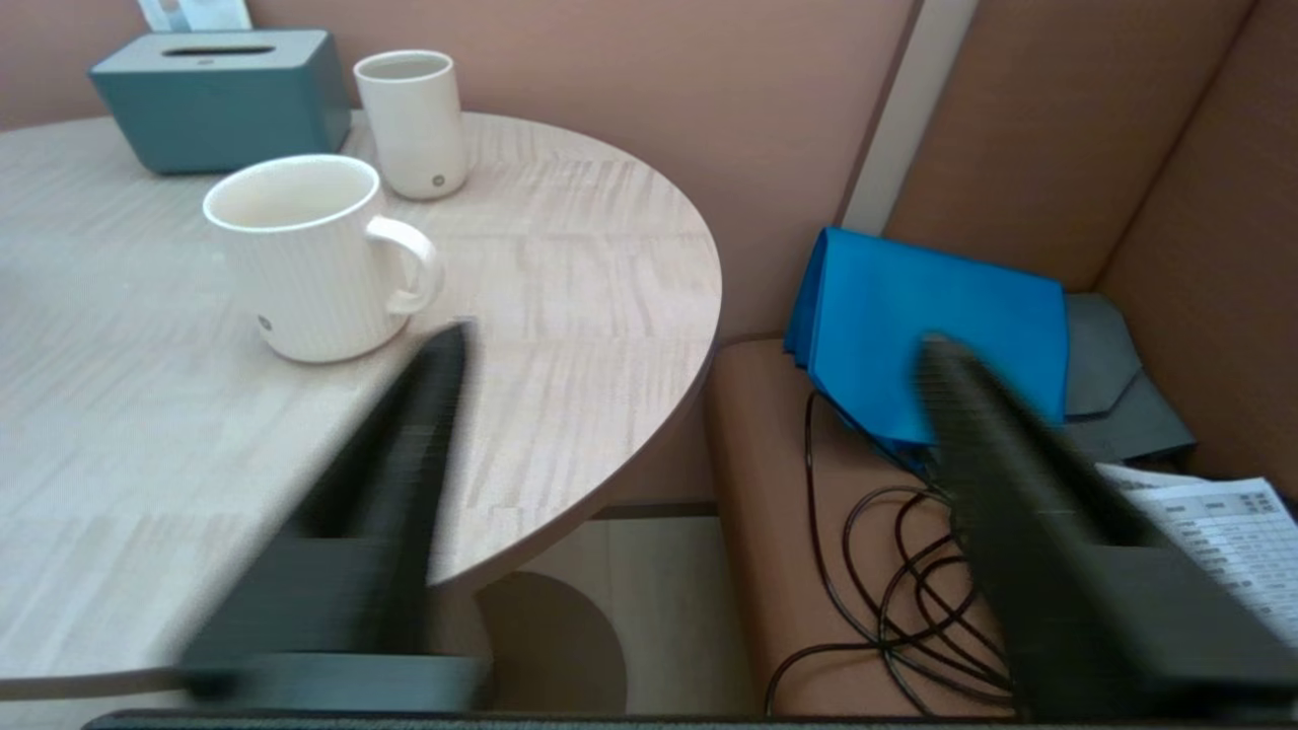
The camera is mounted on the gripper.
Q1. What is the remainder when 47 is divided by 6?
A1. The remainder when 47 is divided by 6 is 5.

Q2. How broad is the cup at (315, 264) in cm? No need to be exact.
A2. 9 cm

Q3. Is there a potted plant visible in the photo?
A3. No, there is no potted plant visible in the photo.

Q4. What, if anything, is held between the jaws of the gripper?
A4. The gripper is not holding anything between its jaws.

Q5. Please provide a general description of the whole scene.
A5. The scene shows a rounded, light wood-patterned table bearing two pale cups and a teal box with a slot in its top. Beside it is a brown upholstered seat holding a folded blue item, a grey item, a coiled dark cable and printed papers. Two dark, blurred gripper jaws extend into view from the bottom of the image.

